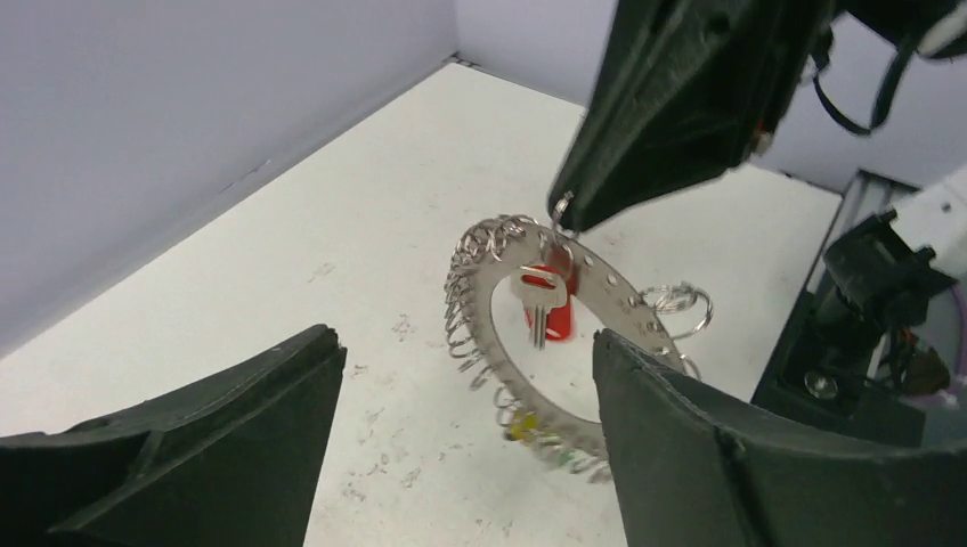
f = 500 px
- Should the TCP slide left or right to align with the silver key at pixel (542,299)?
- Should be right.
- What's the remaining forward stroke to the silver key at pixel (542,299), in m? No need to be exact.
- I'd say 0.04 meters.
